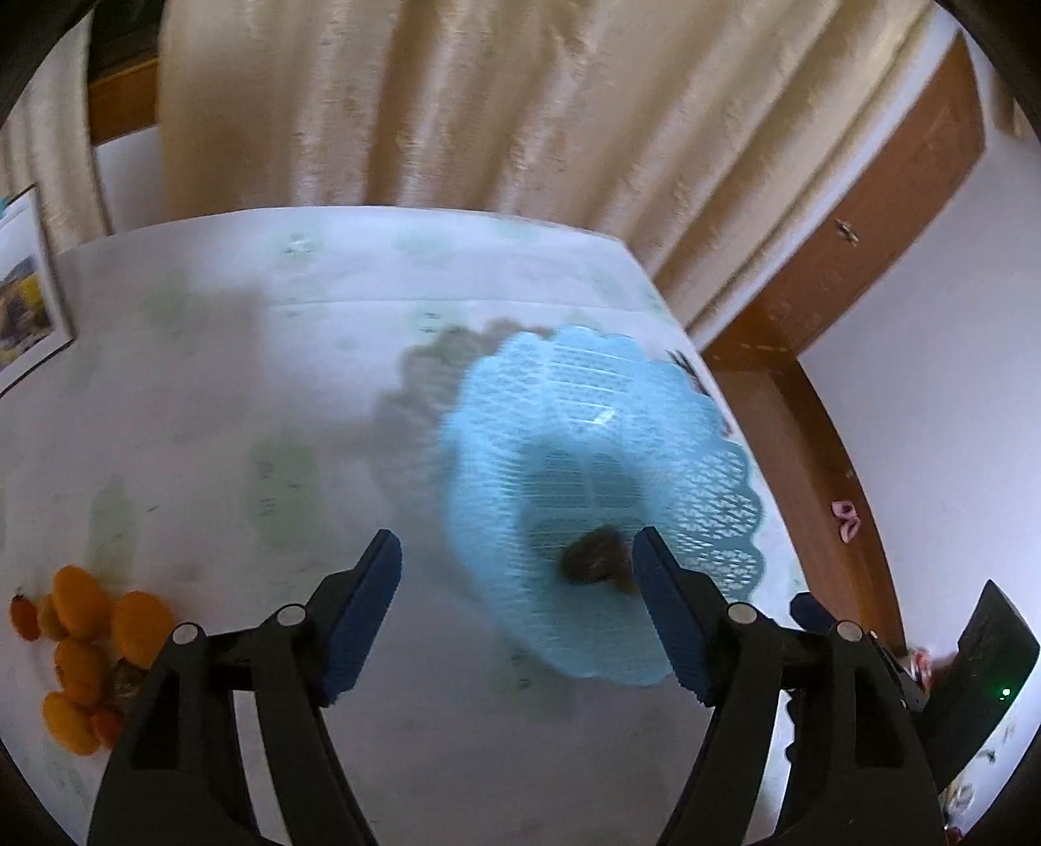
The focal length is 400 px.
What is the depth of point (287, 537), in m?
0.180
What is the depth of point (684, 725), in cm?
19.2
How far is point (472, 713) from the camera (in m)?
0.167
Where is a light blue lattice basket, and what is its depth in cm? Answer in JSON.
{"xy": [708, 481], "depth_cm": 26.2}
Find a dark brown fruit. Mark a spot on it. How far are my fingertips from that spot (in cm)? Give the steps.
Where the fingertips would meet: at (514, 534), depth ≈ 13.1 cm
Dark brown fruit: at (596, 554), depth ≈ 20.2 cm
Ahead = object depth − fingertip depth = 20.2 − 13.1 = 7.1 cm
Right of the fingertips ≈ 4.3 cm
Down from the fingertips ≈ 3.1 cm
Distance = √(ahead² + right² + down²) = √(7.1² + 4.3² + 3.1²) = 8.9 cm
